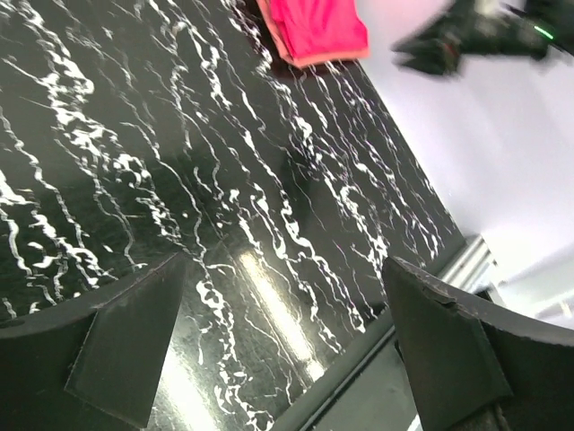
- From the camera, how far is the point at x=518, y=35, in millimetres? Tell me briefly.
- Relative to the camera, the point at x=518, y=35 sits at a depth of 468 mm.
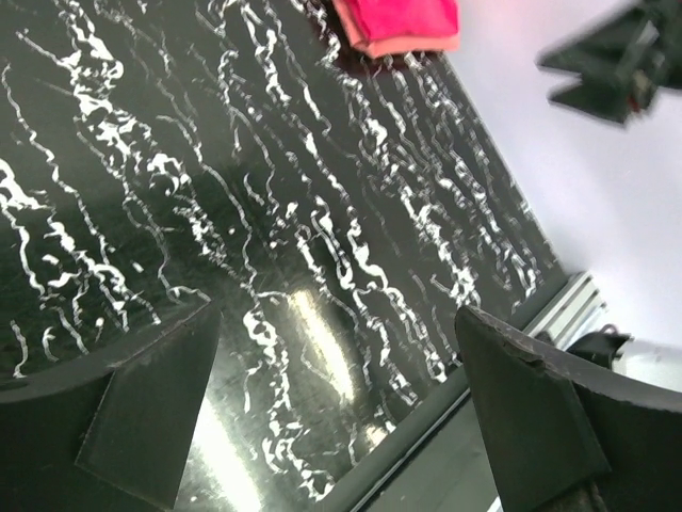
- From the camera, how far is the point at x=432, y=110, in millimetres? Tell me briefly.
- Relative to the camera, the point at x=432, y=110 sits at a depth of 699 mm.
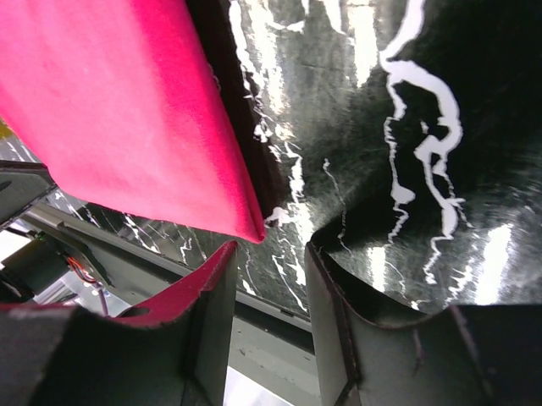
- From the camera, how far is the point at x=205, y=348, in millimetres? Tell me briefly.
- Relative to the camera, the point at x=205, y=348 sits at a depth of 79 mm.
